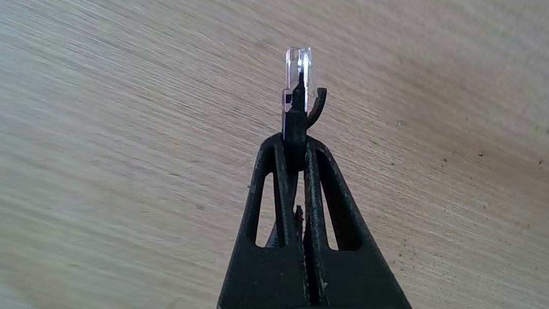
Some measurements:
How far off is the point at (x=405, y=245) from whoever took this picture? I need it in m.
Roughly 0.197 m.

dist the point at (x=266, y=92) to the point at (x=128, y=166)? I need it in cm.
They're about 7.9 cm apart.

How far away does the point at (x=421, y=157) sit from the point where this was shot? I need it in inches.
Roughly 7.0 in from the viewpoint.

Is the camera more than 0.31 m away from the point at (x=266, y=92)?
No.

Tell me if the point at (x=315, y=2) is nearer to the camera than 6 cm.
No.

